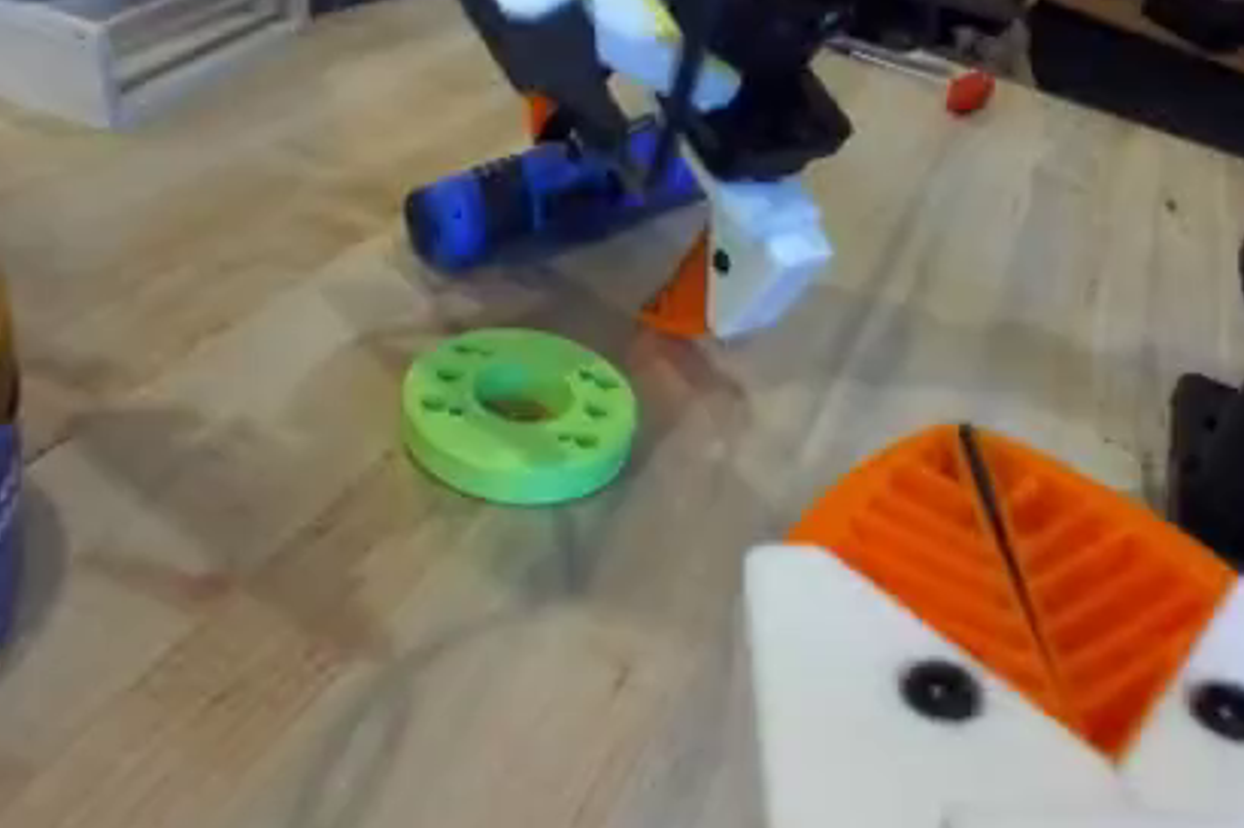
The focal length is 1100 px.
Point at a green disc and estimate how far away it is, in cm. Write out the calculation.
Pixel: (517, 401)
Edges: (405, 418), (635, 418)
Size in pixels = 635 - 405 = 230 px
True size ≈ 8.5 cm
Distance from the camera = focal length × true size / size in pixels = 1100 × 8.5 / 230 = 40.7 cm
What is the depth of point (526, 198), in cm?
51.6
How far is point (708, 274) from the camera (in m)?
0.462
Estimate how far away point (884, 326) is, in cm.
55.2
